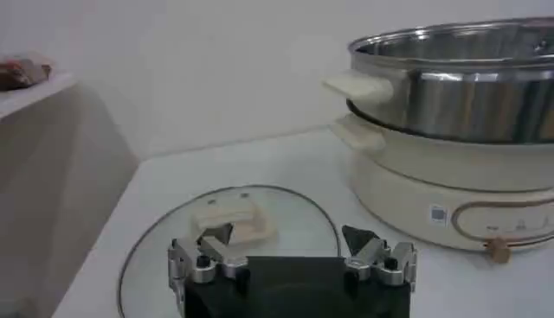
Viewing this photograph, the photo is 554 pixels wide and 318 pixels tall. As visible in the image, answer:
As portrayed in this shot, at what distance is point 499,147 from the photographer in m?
0.252

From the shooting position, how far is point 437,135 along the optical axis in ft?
0.894

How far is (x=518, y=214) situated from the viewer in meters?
0.289

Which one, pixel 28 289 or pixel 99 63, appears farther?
pixel 28 289

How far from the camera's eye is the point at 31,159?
2.134 feet

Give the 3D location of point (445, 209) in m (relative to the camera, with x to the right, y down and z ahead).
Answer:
(0.186, 0.055, 0.311)

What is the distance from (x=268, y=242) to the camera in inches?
15.30

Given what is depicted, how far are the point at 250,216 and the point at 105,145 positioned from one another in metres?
0.455

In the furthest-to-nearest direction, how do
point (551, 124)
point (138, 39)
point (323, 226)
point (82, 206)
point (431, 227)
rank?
1. point (82, 206)
2. point (138, 39)
3. point (323, 226)
4. point (431, 227)
5. point (551, 124)

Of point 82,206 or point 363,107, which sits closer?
point 363,107

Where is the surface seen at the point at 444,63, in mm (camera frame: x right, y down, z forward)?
(143, -81, 239)

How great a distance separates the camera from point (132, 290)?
0.338 meters

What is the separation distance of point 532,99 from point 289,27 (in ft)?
1.467

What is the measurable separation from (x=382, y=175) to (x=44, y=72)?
616mm

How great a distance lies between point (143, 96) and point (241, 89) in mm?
212

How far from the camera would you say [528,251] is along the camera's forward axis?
321 mm

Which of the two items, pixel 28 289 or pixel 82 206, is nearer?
pixel 82 206

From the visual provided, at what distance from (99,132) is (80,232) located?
0.314m

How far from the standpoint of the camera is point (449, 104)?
252 mm

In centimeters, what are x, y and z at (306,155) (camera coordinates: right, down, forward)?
(6.4, -0.7, 58.5)

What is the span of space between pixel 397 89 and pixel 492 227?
0.180 meters

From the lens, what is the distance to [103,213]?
0.738m

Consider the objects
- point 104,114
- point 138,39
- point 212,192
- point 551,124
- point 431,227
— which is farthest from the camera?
point 104,114
